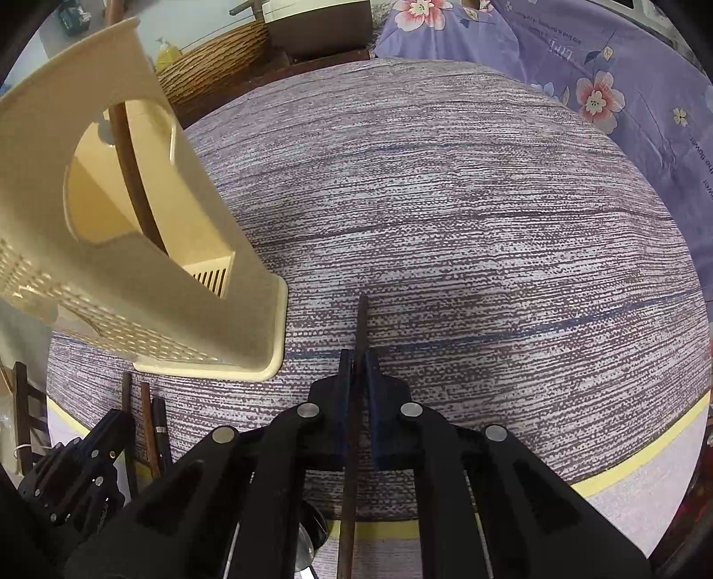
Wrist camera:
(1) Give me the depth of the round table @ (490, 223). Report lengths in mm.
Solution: 151mm
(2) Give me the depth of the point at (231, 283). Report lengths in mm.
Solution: 102mm
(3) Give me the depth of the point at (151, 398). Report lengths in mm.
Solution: 136mm
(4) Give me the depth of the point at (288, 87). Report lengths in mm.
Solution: 336mm
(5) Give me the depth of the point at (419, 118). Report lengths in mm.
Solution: 222mm
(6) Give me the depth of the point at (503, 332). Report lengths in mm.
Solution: 121mm
